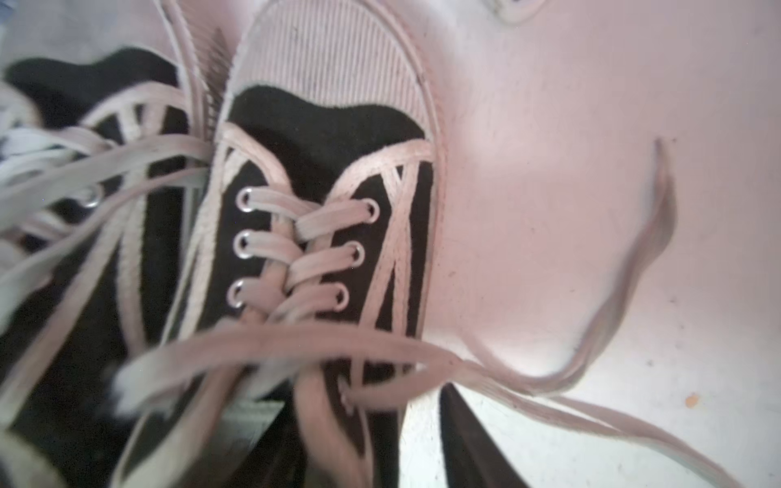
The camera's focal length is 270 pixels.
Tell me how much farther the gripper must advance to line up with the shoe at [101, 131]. Approx. 4.2cm.
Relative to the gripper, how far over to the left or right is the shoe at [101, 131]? 10.1cm to the left.
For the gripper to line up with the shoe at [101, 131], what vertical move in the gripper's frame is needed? 7.8cm up.
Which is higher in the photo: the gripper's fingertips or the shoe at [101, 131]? The shoe at [101, 131].
